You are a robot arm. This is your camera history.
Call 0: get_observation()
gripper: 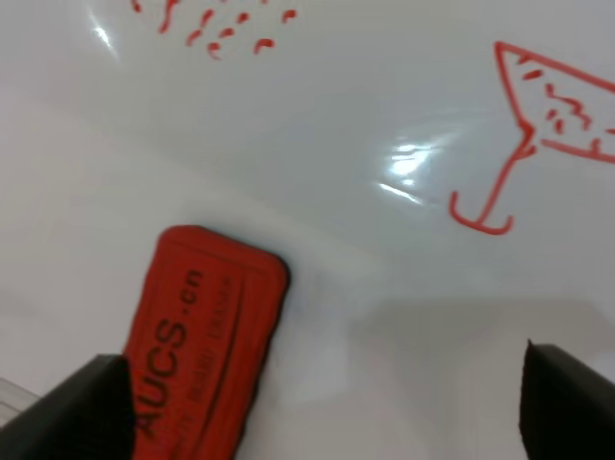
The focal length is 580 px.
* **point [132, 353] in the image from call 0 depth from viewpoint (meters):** 0.26
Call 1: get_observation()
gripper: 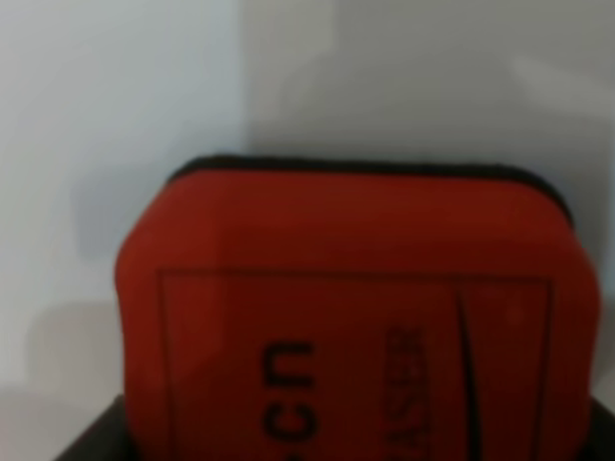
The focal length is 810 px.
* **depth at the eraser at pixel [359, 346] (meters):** 0.09
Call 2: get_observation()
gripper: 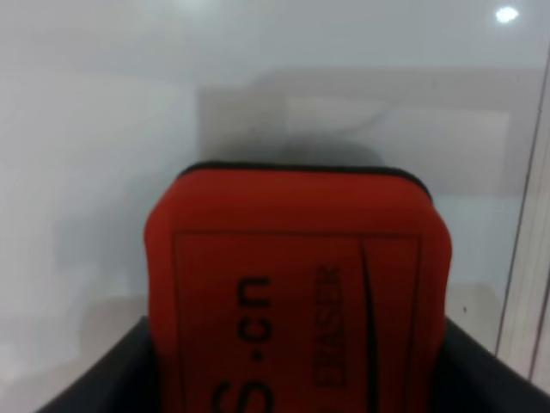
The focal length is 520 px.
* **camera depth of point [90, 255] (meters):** 0.14
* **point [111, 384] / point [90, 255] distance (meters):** 0.06
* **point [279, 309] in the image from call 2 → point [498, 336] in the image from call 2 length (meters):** 0.09
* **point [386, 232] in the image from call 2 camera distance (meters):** 0.10
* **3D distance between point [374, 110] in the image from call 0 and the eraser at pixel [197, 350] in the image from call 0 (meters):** 0.13
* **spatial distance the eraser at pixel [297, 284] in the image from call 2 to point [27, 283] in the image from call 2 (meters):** 0.08
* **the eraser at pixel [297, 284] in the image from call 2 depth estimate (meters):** 0.10
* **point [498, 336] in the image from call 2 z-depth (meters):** 0.16
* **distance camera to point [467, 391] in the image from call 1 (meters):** 0.09
